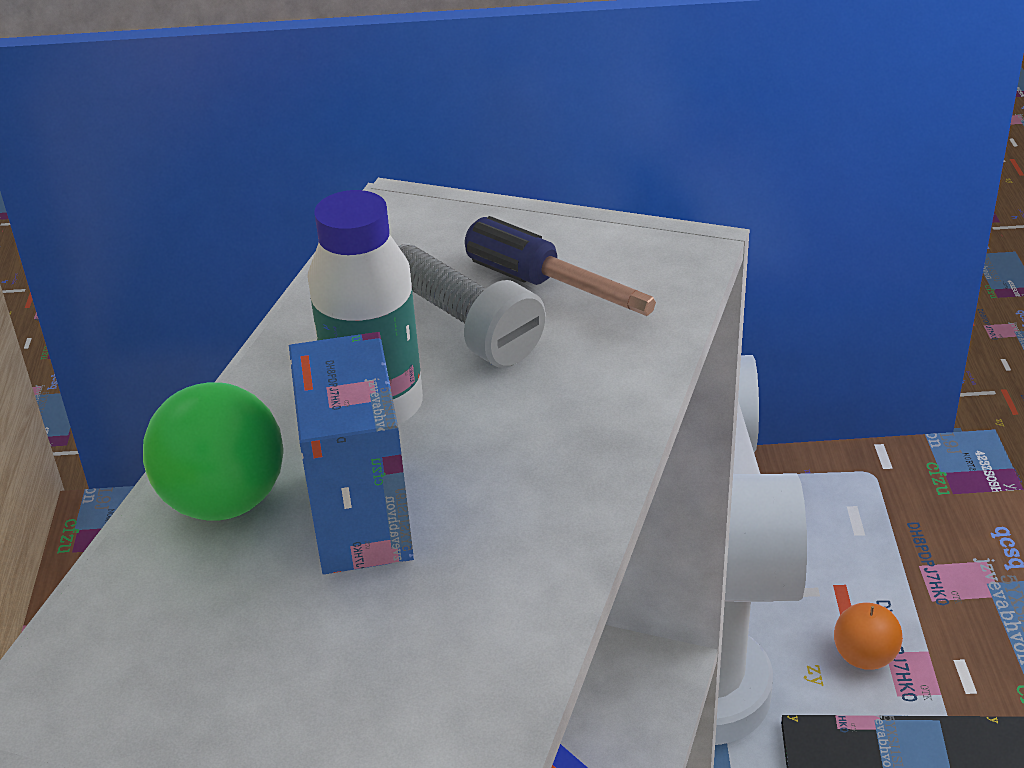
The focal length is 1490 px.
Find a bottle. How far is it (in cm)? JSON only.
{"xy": [366, 288], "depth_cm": 62.0}
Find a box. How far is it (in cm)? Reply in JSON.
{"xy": [351, 452], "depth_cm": 55.9}
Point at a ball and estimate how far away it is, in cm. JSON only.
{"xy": [213, 451], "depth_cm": 58.6}
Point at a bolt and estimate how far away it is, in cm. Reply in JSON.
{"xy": [485, 312], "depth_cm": 67.4}
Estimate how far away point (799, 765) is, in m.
1.269
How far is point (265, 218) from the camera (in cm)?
156.7
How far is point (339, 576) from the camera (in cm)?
59.5
